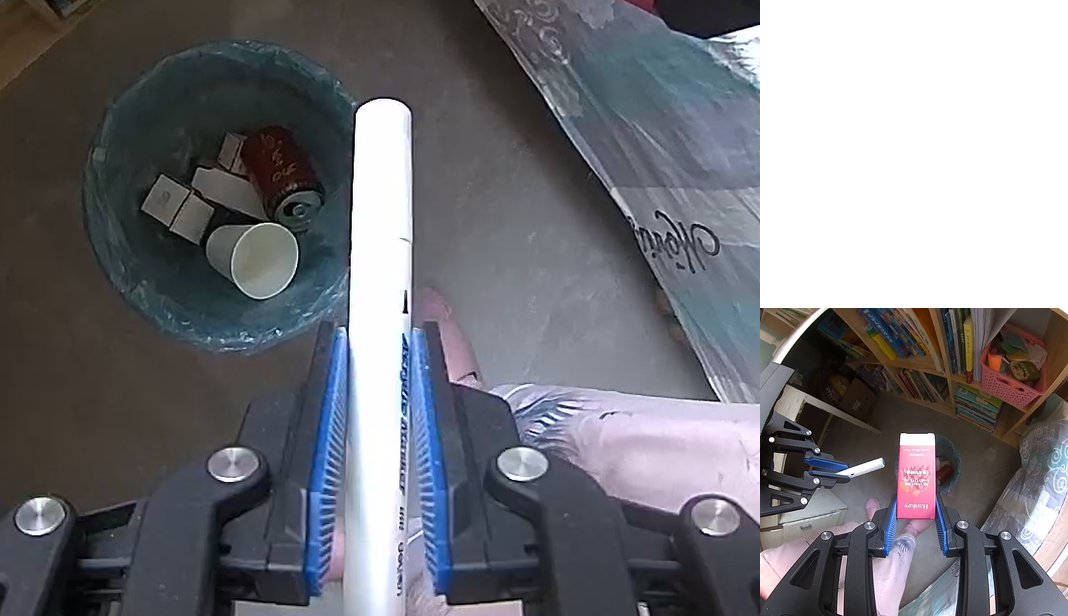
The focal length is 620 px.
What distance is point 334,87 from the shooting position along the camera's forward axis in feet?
1.537

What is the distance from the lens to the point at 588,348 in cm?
87.3

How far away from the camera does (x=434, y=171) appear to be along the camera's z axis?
78.2cm

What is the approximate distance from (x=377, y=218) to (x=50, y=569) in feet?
0.294

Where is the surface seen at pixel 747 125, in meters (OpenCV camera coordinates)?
(0.306, -0.140, 0.435)

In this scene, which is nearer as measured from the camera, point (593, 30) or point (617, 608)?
point (617, 608)

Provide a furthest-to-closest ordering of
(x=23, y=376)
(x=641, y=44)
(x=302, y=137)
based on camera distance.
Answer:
(x=23, y=376)
(x=302, y=137)
(x=641, y=44)

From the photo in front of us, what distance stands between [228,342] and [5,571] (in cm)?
41.8

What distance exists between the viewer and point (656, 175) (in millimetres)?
597

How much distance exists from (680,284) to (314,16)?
56.9 centimetres

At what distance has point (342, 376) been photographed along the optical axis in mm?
108

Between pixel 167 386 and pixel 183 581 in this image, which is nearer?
pixel 183 581

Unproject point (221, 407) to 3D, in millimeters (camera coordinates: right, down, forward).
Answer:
(-196, 129, 758)

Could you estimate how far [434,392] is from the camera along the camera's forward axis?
0.324 feet

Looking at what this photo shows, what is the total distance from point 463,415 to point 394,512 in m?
0.037

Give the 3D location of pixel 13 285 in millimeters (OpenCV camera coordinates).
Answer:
(-447, -11, 670)

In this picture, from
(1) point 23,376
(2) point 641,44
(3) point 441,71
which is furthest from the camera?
(3) point 441,71

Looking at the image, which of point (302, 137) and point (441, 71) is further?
point (441, 71)

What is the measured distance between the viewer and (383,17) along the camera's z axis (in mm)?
734

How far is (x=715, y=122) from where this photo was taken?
18.38 inches

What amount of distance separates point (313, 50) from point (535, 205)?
0.361 m

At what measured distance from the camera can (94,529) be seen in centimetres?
7.5

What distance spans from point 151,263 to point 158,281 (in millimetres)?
29
